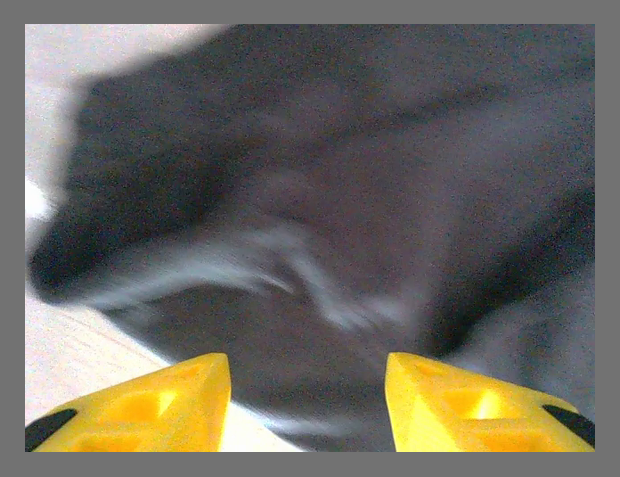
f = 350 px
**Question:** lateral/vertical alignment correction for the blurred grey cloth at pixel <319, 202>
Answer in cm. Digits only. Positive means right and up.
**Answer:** [0.4, 3.0]

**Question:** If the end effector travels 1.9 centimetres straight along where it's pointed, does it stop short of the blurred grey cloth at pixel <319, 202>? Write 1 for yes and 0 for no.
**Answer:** 1

